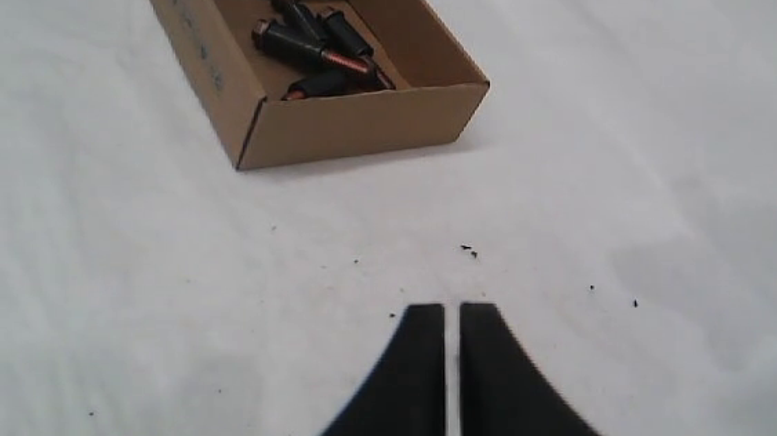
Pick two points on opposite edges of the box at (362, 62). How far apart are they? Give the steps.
Actual size ≈ 18.0 cm
Edges: (168, 37), (486, 78)
Size in pixels = √((486 − 168)² + (78 − 37)²) = 321 px
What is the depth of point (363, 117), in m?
0.362
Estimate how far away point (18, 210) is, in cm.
27.8
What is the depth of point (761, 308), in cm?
45.6
